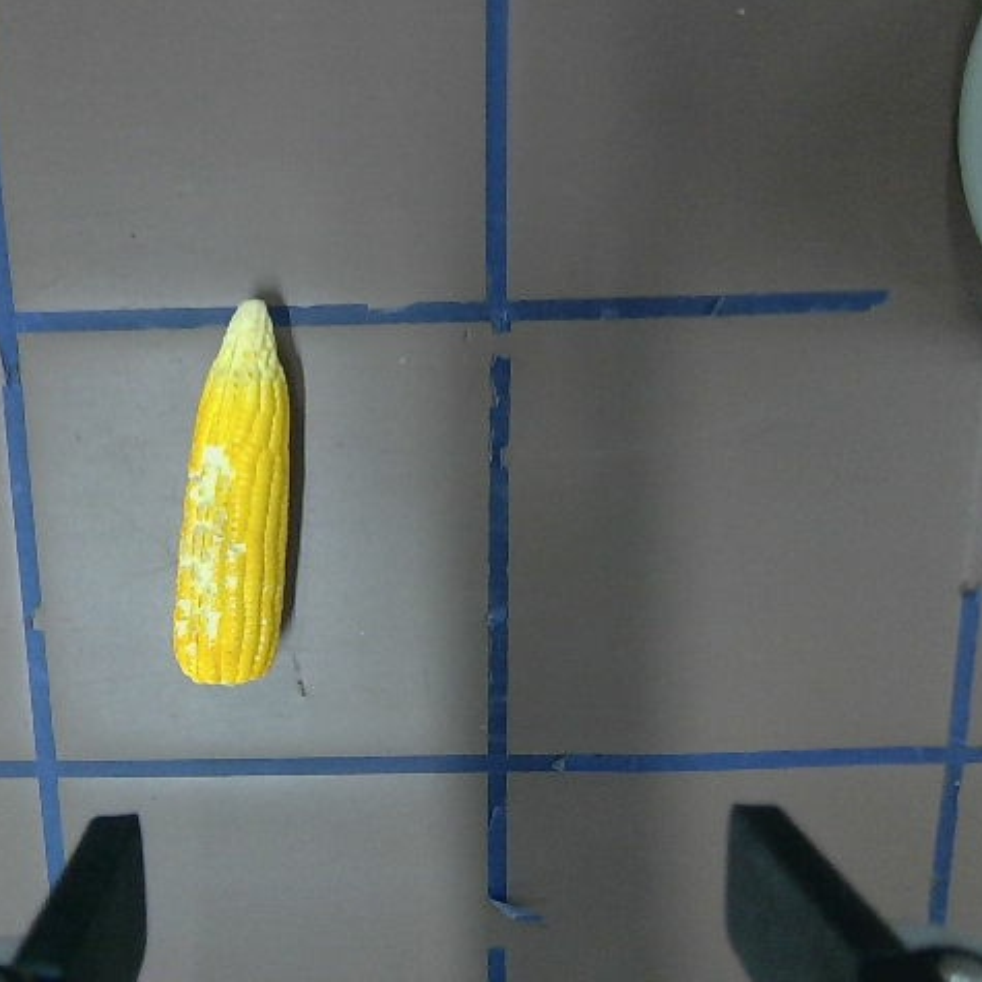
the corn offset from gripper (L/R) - 2.4in to the left
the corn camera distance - 15.4in
